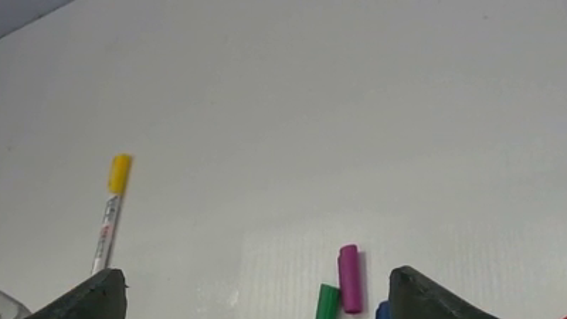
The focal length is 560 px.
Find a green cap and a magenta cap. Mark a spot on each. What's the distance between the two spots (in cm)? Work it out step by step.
Green cap: at (328, 304), depth ≈ 33.9 cm
Magenta cap: at (350, 265), depth ≈ 34.1 cm
Offset in the image plane ≈ 2.7 cm
Depth offset = 34.1 - 33.9 = 0.2 cm
Total distance = √(offset in the image plane² + depth offset²) = √(2.7² + 0.2²) = 2.7 cm
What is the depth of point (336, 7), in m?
0.452
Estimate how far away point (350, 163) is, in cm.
38.3
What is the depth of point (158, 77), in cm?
54.8
